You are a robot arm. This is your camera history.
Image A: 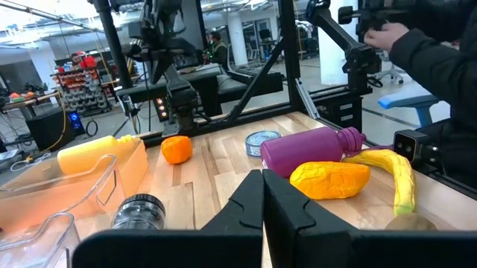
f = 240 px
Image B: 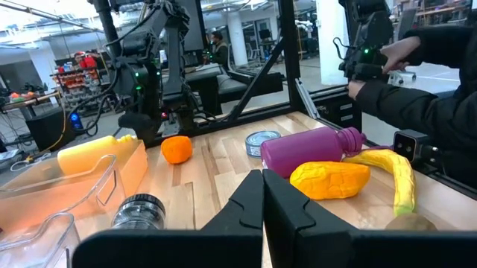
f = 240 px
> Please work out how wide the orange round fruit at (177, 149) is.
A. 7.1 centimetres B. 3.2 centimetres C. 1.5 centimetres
A. 7.1 centimetres
